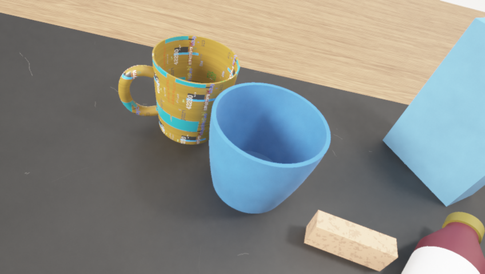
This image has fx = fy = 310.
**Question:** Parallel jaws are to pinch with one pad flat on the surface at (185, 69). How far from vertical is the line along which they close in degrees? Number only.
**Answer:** 84

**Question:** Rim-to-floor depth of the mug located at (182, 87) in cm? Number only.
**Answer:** 7.7

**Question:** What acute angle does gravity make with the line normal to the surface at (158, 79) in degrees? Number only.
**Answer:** 85

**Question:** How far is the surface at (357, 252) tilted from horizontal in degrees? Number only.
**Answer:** 90

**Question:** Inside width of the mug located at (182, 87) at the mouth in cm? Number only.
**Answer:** 7.8

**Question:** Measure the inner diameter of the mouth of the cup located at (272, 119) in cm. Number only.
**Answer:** 9.1

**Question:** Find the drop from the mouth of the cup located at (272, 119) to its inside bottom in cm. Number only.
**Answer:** 7.7

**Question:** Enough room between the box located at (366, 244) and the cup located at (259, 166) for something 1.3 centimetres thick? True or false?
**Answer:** true

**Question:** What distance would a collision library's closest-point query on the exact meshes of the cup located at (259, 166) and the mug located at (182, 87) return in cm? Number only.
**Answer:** 0.7

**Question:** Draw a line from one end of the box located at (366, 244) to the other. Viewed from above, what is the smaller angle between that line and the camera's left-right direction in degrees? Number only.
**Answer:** 16

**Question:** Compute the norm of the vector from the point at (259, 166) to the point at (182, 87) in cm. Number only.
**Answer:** 9.9

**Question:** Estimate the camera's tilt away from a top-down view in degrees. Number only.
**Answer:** 46

